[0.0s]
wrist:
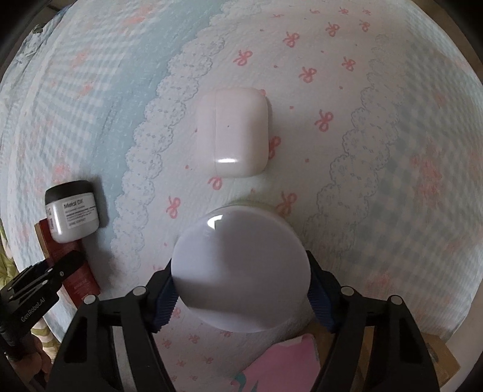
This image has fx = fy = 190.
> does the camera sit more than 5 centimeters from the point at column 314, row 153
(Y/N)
Y
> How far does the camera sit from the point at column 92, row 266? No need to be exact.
It's roughly 14 centimeters from the lens.
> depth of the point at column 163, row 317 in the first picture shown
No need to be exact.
Somewhere near 7 centimeters.
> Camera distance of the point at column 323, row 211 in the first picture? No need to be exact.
The point at column 323, row 211 in the first picture sits about 11 centimeters away.
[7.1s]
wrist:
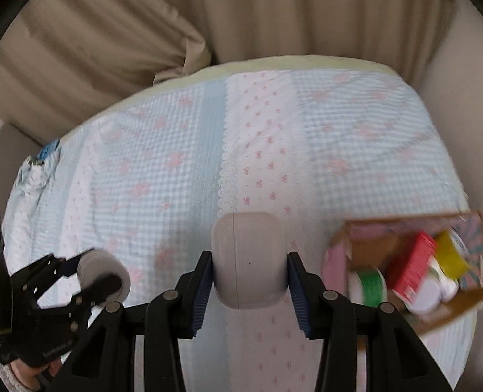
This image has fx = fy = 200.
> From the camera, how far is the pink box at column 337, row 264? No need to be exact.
It's 23 centimeters away.
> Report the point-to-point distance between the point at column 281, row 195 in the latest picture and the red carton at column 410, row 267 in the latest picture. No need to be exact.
Roughly 25 centimeters.
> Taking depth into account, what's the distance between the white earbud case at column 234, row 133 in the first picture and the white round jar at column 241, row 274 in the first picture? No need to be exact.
roughly 7 centimeters
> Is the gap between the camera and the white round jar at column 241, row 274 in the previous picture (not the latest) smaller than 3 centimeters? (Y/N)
N
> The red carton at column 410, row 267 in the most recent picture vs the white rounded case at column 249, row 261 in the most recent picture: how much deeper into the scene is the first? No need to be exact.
The red carton at column 410, row 267 in the most recent picture sits 7 centimeters further back.
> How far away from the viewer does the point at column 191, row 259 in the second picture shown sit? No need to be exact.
It's 34 centimeters away.
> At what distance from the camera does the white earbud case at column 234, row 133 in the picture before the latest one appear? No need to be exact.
Somewhere near 10 centimeters.
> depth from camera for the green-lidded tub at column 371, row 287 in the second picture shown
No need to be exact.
20 centimeters.
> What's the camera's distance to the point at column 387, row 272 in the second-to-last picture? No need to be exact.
10 centimeters or so.
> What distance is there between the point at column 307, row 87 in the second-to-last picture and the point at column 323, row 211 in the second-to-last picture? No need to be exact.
~8 centimeters
